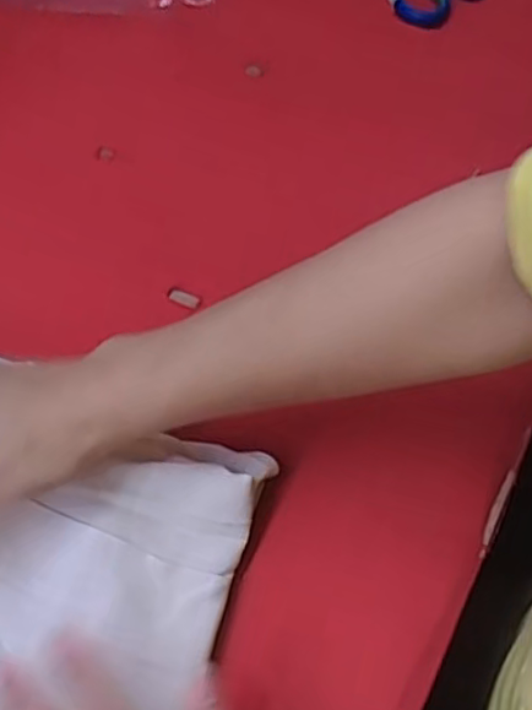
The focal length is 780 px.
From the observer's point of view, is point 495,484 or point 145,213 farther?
point 145,213

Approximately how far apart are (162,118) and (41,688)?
375 millimetres

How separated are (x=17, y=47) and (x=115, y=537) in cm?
35.6

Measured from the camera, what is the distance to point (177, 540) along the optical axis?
0.388 meters

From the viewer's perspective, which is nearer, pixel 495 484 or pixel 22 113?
pixel 495 484

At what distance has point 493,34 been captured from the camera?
0.597 meters

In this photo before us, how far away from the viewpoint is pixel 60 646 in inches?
12.94

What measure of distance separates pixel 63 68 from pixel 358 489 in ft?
1.140

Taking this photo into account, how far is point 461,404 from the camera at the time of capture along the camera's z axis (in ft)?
1.404

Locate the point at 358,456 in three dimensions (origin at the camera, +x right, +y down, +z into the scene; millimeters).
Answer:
(51, 56, 430)

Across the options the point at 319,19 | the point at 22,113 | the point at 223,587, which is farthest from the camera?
the point at 319,19

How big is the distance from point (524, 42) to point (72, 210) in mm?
353

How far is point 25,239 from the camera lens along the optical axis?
19.93 inches

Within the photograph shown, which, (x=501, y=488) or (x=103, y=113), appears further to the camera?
(x=103, y=113)

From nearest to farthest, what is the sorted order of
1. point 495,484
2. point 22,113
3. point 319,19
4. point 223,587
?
1. point 223,587
2. point 495,484
3. point 22,113
4. point 319,19

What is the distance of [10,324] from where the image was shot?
48.7cm

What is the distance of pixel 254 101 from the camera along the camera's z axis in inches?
22.06

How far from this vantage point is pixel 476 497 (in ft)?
1.395

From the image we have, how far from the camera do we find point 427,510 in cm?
42.5

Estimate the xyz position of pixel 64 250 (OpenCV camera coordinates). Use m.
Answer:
(-0.131, -0.067, 0.510)

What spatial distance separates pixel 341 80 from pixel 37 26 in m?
0.216

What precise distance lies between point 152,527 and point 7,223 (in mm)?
237

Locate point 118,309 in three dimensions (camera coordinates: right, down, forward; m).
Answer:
(-0.096, -0.029, 0.507)
